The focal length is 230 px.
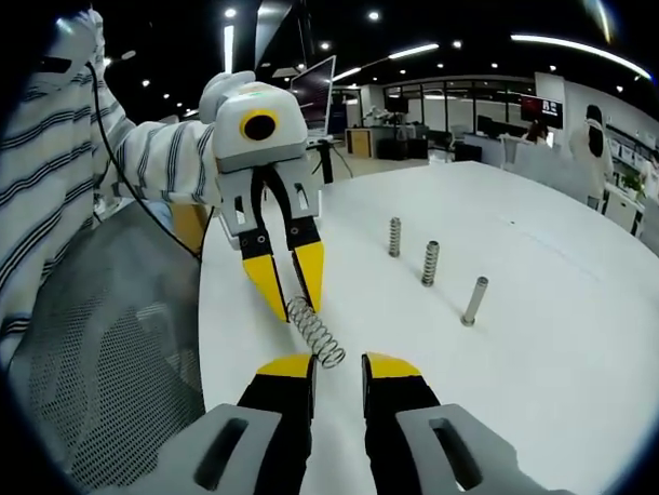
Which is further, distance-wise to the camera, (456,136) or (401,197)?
(456,136)

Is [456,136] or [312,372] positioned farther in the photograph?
[456,136]

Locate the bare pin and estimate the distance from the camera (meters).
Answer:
[475,300], 0.186 meters

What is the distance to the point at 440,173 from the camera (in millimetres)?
726

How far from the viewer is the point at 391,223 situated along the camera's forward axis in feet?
0.993

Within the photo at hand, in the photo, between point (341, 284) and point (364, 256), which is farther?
point (364, 256)

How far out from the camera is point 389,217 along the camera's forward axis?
1.445 feet

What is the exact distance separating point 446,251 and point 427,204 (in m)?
0.195

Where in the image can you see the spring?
[315,332]

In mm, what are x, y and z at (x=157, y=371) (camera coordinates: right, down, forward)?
(-183, 128, 163)

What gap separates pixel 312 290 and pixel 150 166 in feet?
0.861

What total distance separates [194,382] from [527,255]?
0.518m

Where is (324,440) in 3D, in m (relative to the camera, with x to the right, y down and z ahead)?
(-0.005, 0.146, 0.128)

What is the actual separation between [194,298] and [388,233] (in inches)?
13.32

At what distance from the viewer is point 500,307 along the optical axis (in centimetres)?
21.0

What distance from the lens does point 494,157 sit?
3.187m

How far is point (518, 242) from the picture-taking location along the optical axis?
1.028 ft

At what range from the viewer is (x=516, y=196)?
510 mm

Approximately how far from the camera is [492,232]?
0.351 metres
